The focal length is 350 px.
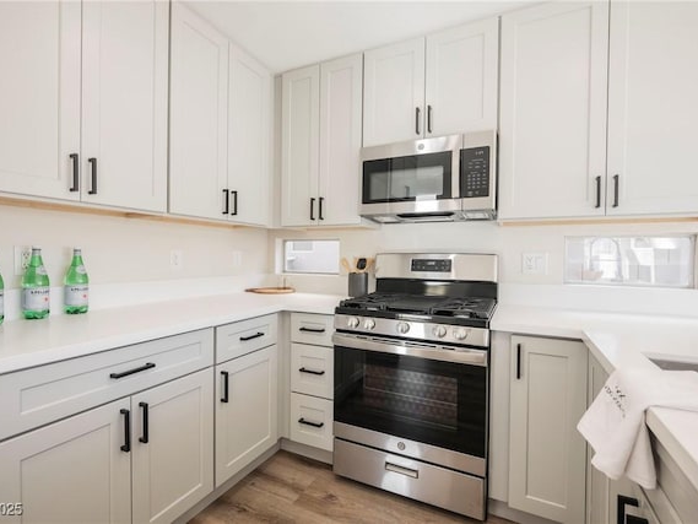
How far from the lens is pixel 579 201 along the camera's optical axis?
5.50 feet

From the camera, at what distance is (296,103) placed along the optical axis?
2372 millimetres

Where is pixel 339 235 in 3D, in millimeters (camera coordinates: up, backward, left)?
(193, -2542, 71)

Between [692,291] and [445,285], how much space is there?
1.14 metres

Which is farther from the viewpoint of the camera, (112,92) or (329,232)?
(329,232)

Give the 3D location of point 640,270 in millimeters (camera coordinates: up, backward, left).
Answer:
(-45, -1844, -1506)

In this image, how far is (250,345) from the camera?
6.01ft

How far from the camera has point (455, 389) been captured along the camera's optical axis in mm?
1618

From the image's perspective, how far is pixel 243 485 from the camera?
186cm

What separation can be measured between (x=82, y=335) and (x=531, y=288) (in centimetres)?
209

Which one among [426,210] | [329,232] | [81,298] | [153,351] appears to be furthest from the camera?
[329,232]

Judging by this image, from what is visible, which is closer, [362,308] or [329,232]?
[362,308]

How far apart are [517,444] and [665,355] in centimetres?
73

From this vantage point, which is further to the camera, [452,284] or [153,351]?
[452,284]

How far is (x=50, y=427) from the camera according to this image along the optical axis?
1052 millimetres

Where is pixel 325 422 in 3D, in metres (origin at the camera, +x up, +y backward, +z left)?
(-0.90, -1.98, 0.13)

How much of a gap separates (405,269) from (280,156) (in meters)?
1.16

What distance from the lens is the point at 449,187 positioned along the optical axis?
6.16 feet

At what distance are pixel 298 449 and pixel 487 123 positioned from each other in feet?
7.01

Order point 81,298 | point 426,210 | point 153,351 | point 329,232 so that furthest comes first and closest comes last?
point 329,232 → point 426,210 → point 81,298 → point 153,351

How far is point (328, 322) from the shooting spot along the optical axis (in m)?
1.96

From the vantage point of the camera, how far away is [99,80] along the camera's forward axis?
1422 millimetres

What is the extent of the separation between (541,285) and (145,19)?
7.74 ft
